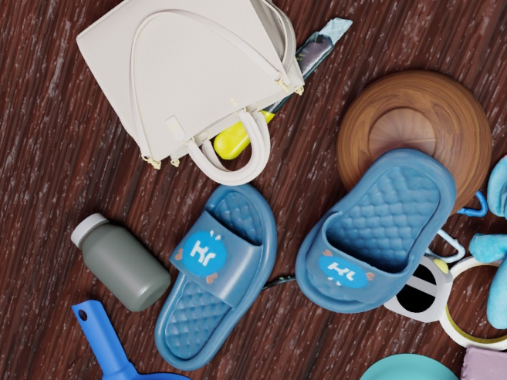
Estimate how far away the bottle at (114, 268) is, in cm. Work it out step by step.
Endpoints: (80, 221), (157, 300)
Real size ≈ 11.9 cm
Apparent size = √((157 − 80)² + (300 − 221)²) = 110 px
Focal length ≈ 710 px
Distance = focal length × real size ÷ apparent size = 710 × 11.9 ÷ 110 = 76.8 cm
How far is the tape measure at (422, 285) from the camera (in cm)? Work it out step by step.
Endpoints: (441, 259), (397, 314)
Real size ≈ 6.8 cm
Apparent size = √((441 − 397)² + (314 − 259)²) = 70 px
Distance = focal length × real size ÷ apparent size = 710 × 6.8 ÷ 70 = 69.0 cm
